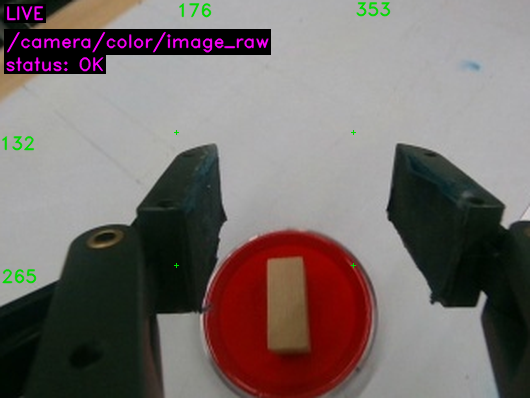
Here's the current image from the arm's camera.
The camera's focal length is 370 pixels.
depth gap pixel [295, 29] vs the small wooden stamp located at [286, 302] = 13.5 cm
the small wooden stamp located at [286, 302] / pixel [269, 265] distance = 1.7 cm
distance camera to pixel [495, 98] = 21.4 cm
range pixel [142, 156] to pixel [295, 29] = 14.8 cm
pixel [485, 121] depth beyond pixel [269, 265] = 5.8 cm
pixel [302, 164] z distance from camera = 21.6 cm
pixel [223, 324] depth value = 16.6 cm
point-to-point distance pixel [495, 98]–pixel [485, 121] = 2.0 cm
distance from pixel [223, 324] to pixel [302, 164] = 10.1 cm
